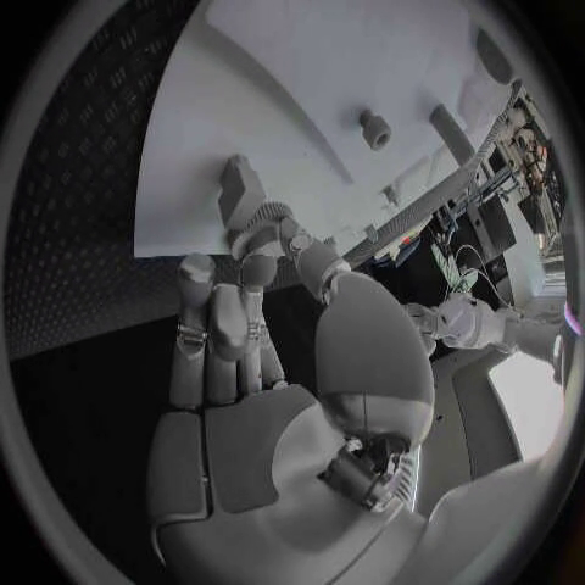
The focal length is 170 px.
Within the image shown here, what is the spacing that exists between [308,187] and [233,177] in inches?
2.74

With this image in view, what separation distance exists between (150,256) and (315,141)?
0.12 metres

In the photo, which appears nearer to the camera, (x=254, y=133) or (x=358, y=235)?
(x=254, y=133)

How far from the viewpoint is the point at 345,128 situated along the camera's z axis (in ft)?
0.21

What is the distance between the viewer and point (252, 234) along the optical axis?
0.12 metres

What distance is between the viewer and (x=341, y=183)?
128 millimetres

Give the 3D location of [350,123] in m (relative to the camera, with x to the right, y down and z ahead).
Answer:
(0.031, -0.068, 0.063)

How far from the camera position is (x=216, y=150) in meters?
0.06

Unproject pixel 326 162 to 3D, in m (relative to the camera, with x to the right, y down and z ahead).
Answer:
(0.026, -0.072, 0.099)

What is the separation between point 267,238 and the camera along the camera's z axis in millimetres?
119

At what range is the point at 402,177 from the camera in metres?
0.15

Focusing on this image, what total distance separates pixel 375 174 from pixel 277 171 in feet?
0.34

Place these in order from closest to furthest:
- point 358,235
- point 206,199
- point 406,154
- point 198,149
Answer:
point 198,149 → point 206,199 → point 406,154 → point 358,235

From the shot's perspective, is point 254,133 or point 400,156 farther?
point 400,156

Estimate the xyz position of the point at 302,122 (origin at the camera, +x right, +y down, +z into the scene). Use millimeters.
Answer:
(7, -70, 67)

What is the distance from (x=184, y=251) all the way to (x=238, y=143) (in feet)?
0.26

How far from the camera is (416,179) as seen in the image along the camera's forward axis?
6.32 inches

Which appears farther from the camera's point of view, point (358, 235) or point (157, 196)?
point (358, 235)

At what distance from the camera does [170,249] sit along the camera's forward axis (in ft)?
0.32

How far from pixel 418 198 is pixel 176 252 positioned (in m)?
0.41

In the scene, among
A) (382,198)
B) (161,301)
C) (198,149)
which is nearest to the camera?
(198,149)

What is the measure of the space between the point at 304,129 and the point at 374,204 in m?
0.17

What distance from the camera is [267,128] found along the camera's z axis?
0.207ft
